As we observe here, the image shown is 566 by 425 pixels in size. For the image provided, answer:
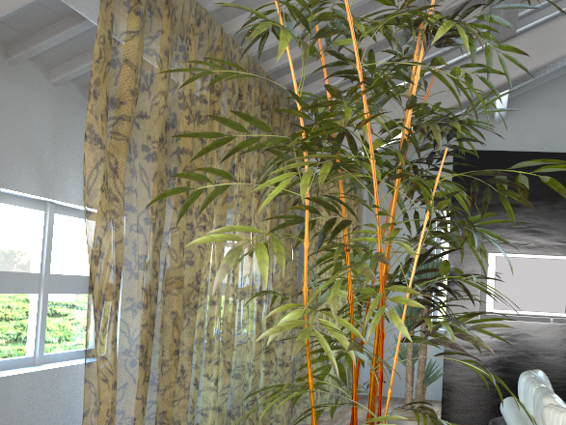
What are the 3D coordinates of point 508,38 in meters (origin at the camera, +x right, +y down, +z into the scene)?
(1.75, -1.35, 6.56)

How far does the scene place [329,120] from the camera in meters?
2.38

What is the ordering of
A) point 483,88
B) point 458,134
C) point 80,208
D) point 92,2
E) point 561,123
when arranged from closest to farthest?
point 458,134 → point 92,2 → point 80,208 → point 483,88 → point 561,123

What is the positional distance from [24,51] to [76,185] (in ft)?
3.25

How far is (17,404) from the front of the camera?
4.53 meters

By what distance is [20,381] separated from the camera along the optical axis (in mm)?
4547

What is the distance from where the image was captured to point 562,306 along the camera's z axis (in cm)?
773

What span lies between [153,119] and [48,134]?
2.97 m

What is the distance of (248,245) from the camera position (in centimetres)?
1196

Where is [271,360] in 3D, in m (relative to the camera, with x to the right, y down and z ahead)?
(-0.15, 2.02, 11.69)

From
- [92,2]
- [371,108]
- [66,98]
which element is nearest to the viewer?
[371,108]

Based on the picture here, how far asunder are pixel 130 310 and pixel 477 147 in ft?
15.2

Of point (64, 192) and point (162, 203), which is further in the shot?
point (162, 203)

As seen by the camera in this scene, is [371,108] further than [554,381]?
No

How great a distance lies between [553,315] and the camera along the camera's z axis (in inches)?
305

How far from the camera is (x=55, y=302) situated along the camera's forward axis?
17.1 ft

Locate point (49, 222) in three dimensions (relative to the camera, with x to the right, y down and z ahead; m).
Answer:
(-1.33, 0.06, 5.04)

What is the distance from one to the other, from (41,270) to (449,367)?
433 cm

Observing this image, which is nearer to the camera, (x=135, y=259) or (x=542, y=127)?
(x=135, y=259)

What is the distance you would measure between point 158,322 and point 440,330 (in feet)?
11.8

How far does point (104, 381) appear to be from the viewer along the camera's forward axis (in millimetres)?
12303

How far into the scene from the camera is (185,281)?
32.8 feet

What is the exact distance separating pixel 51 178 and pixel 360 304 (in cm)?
260
